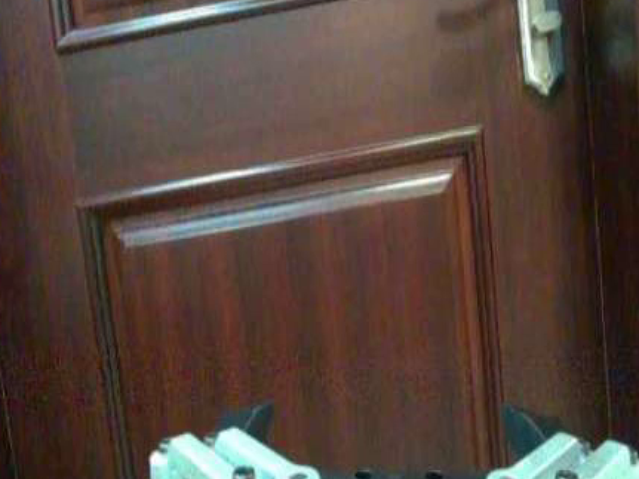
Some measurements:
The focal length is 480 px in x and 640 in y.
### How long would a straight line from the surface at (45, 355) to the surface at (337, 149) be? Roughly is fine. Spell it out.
Thirty-eight centimetres.

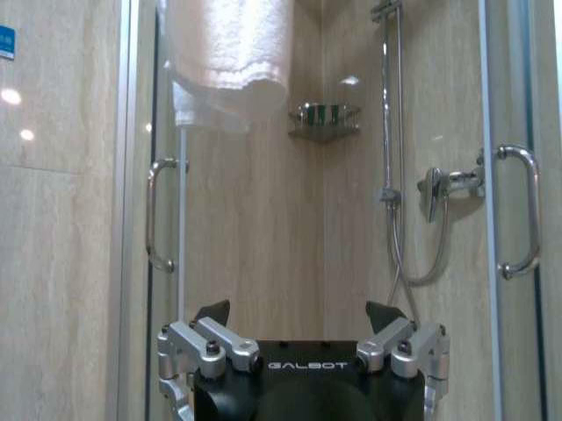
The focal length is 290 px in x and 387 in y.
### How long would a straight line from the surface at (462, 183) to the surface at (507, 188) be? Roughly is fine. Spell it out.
Forty-five centimetres.

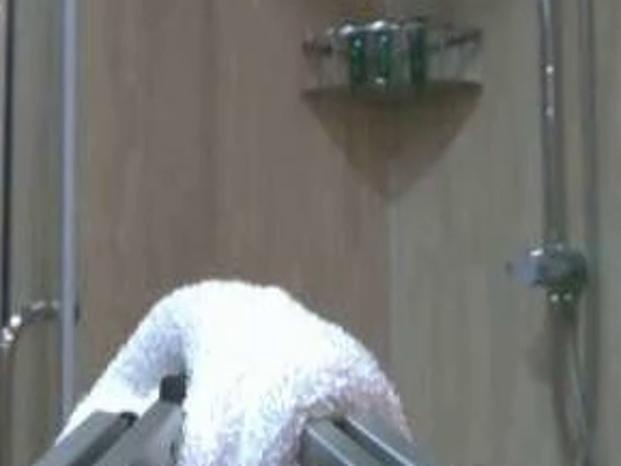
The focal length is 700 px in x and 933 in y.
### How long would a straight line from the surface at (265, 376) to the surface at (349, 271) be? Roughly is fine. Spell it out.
One hundred nineteen centimetres.

